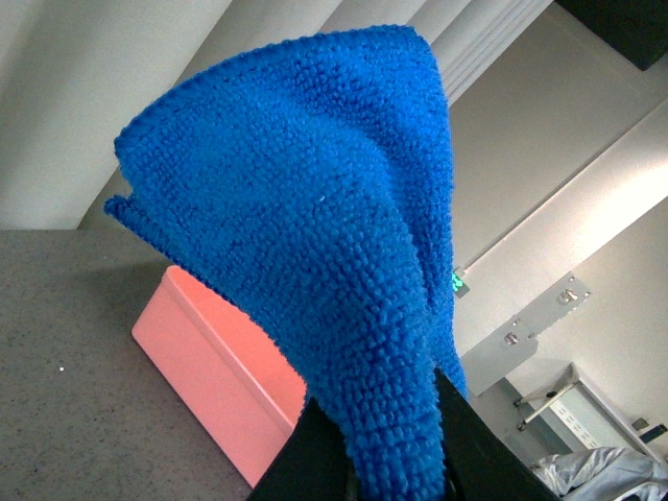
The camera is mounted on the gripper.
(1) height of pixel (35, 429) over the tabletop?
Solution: Its height is 0.0 inches.
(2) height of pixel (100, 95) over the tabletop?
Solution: Its height is 7.9 inches.
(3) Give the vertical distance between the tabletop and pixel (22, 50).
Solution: It's 8.0 inches up.
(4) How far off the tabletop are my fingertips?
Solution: I'd estimate 12.8 inches.
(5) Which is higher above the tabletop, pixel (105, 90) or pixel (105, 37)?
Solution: Pixel (105, 37) is higher.
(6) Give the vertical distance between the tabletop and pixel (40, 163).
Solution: It's 4.0 inches up.
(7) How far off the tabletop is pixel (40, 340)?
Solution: It's 0.0 inches up.
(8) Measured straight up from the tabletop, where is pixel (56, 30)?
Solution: Its height is 9.3 inches.
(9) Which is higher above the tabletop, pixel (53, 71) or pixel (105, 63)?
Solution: It's pixel (105, 63).
